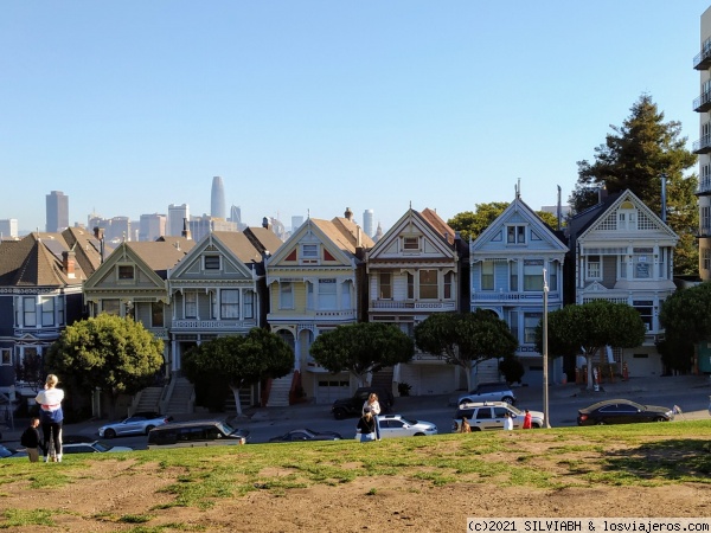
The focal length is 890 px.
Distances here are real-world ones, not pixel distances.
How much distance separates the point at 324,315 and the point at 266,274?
455 cm

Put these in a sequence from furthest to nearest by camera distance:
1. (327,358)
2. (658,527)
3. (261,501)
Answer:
(327,358), (261,501), (658,527)

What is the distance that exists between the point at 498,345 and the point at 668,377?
34.0 feet

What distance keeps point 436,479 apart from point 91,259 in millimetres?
48921

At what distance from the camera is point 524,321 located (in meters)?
51.4

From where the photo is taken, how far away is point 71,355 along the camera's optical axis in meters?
48.4

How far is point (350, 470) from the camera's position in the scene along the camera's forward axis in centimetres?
1973

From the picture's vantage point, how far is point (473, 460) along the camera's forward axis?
67.4ft

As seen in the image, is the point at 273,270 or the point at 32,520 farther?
the point at 273,270

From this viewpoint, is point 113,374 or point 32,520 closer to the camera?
point 32,520

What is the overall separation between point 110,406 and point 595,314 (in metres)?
28.0

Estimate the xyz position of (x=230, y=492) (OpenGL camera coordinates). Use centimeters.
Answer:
(-256, -462, -1812)

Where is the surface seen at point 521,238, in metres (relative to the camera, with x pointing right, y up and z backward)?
(9.64, 1.61, -51.25)

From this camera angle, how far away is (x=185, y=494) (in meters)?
18.1

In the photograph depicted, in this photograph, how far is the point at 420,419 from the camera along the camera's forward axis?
1697 inches

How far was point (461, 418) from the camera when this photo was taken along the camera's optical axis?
119 ft

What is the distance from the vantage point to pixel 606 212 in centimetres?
5031

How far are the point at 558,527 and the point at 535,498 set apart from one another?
5.90ft

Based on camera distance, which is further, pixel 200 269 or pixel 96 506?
pixel 200 269

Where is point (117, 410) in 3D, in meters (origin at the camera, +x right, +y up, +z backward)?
(-14.25, -8.63, -53.09)

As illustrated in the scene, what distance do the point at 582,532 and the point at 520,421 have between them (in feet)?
72.0

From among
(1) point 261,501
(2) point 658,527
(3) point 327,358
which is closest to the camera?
(2) point 658,527

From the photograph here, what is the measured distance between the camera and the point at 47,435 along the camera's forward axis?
2316 cm
